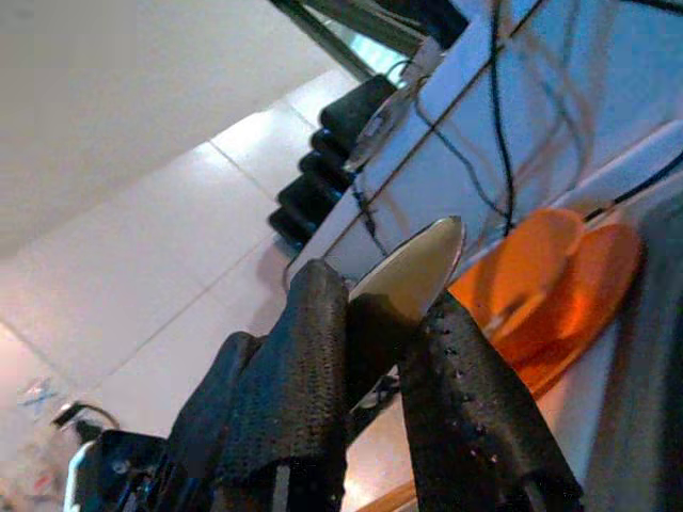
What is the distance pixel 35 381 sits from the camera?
0.689 m

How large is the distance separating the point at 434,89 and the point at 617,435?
0.358m

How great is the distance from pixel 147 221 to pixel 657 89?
84.1cm

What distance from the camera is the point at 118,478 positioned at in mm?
200

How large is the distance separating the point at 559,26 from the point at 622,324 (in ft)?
0.838

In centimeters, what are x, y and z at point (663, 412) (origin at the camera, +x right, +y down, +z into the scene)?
(17.4, 8.7, 22.8)

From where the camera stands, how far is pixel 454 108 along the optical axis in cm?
46.2

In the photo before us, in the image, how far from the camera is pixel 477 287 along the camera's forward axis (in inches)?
17.72

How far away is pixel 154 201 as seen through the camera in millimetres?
896

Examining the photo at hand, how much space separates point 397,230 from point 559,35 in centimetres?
32.8

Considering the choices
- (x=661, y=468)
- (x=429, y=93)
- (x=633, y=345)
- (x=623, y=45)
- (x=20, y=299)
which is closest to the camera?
(x=661, y=468)

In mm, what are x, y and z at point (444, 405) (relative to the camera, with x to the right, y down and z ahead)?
(16, 24, 66)

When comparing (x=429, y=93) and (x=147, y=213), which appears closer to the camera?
(x=429, y=93)

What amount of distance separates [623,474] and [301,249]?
2.366ft

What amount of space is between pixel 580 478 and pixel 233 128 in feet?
3.312

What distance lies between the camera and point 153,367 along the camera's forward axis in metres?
0.761

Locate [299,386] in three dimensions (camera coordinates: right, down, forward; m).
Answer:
(-0.006, 0.020, 0.062)

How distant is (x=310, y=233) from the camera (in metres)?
0.837

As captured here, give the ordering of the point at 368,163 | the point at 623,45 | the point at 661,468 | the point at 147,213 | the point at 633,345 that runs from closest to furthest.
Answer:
the point at 661,468
the point at 633,345
the point at 623,45
the point at 368,163
the point at 147,213

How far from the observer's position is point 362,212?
24.34 inches

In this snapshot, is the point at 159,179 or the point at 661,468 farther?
the point at 159,179

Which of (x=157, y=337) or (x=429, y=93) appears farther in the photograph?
(x=157, y=337)

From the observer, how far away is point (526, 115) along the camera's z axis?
0.426m
